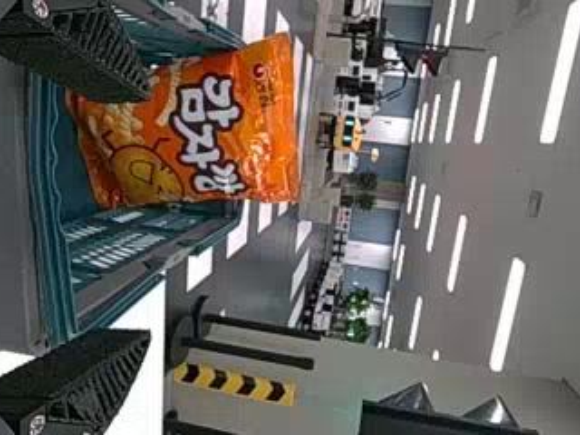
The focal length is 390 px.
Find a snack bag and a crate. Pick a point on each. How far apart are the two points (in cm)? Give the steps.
Snack bag: pixel (196, 145), depth ≈ 38.1 cm
Crate: pixel (55, 265), depth ≈ 18.9 cm
Gap in the image plane ≈ 9.4 cm
Depth gap = 38.1 - 18.9 = 19.2 cm
Total distance = √(gap in the image plane² + depth gap²) = √(9.4² + 19.2²) = 21.4 cm
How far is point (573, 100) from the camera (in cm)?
327.8
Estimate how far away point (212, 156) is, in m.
0.386
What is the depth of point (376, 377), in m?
2.680
